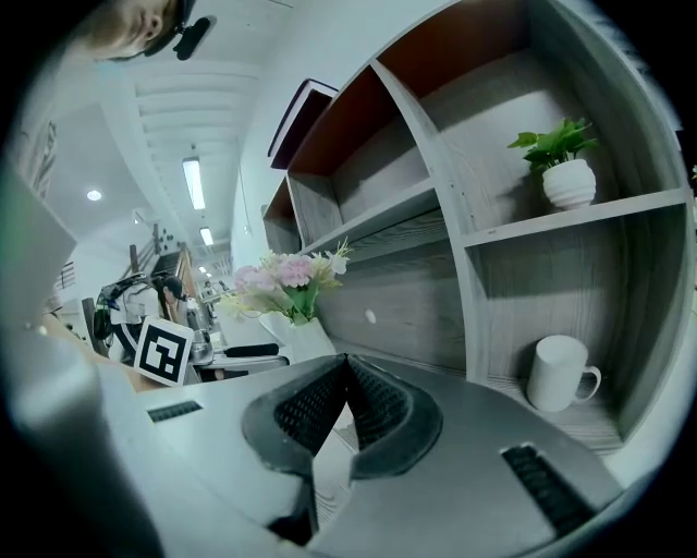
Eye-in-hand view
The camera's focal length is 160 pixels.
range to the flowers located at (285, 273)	18.8 centimeters
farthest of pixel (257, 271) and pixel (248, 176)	pixel (248, 176)
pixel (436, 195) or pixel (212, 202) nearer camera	pixel (436, 195)
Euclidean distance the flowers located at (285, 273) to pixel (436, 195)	19.9 centimeters
